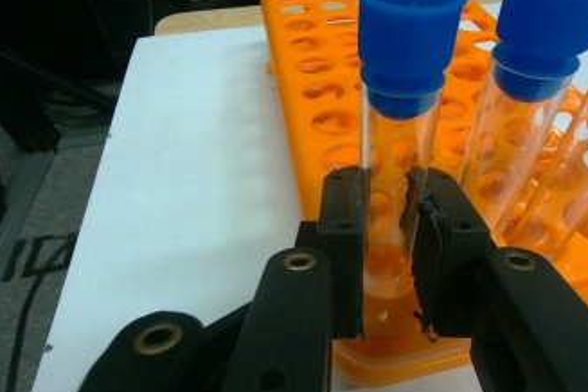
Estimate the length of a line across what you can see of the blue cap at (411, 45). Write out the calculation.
Real size ≈ 1.3 cm
Edges: (358, 45), (454, 45)
Apparent size = 454 - 358 = 96 px
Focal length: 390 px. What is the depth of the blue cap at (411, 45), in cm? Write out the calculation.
Depth = focal length * real size / apparent size = 390 * 1.3 / 96 = 5.3 cm
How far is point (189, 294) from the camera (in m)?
0.155
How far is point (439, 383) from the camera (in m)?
0.123
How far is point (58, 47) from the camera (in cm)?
109.1
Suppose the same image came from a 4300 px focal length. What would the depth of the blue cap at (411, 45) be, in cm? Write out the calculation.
Depth = focal length * real size / apparent size = 4300 * 1.3 / 96 = 58.2 cm
